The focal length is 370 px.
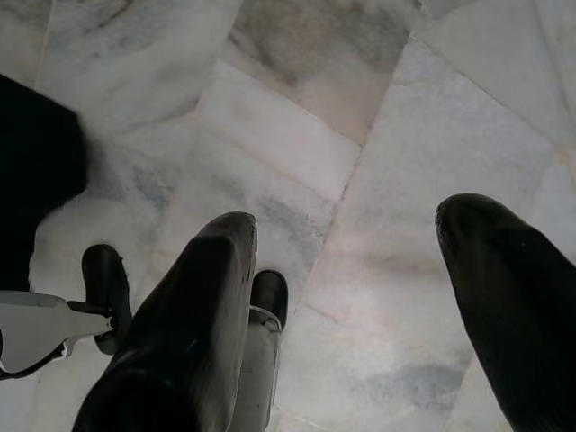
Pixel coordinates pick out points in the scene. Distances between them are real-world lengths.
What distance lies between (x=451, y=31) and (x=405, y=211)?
13.31 inches

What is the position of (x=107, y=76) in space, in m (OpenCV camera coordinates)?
(-0.326, -0.245, 0.655)

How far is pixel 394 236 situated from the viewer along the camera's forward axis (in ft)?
2.109

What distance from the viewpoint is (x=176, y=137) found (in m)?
0.649

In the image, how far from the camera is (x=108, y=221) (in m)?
0.645

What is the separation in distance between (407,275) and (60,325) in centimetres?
53.0

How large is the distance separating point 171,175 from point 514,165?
2.005 ft

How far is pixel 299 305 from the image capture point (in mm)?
639

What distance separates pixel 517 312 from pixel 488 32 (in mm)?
752

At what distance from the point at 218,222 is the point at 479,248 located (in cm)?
6.0

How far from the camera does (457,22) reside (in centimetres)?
65.5

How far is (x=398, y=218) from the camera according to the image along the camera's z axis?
643mm

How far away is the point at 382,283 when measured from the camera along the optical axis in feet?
2.102

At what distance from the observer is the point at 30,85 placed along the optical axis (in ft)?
2.155

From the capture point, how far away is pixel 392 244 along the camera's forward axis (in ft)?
2.108

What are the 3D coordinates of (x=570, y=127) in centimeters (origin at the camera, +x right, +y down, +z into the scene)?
(50.5, -15.1, 65.0)

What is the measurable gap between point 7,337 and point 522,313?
18.45 inches

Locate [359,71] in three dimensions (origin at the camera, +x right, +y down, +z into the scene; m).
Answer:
(0.127, -0.251, 0.651)
